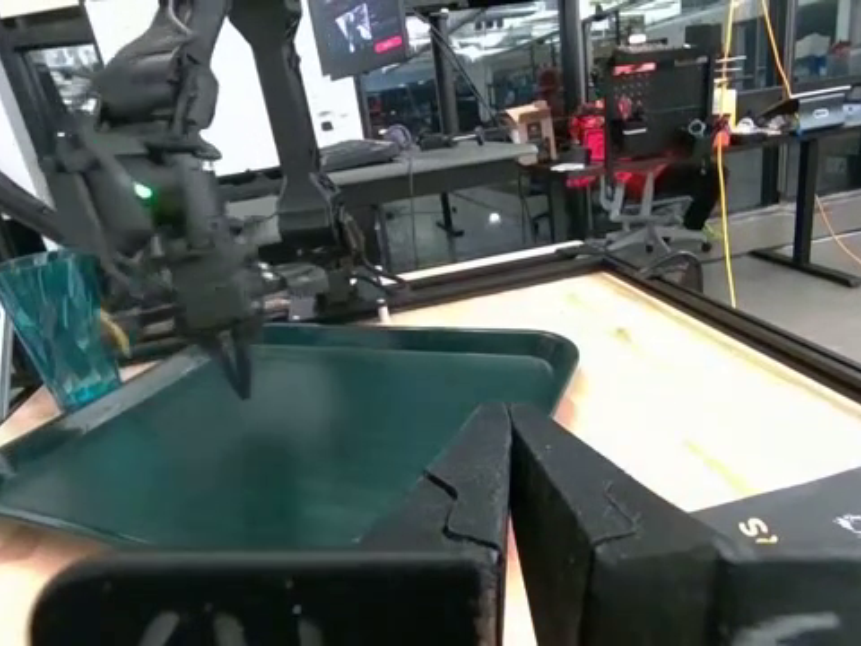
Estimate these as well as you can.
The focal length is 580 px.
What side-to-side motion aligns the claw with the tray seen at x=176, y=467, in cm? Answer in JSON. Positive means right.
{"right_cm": -24.1}
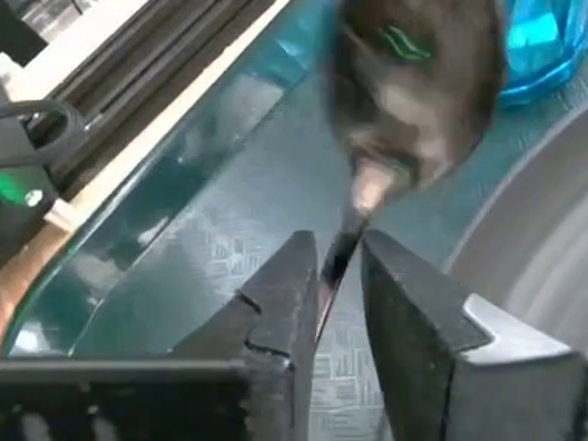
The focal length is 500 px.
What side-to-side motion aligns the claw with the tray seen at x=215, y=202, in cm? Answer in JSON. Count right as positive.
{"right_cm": -4.3}
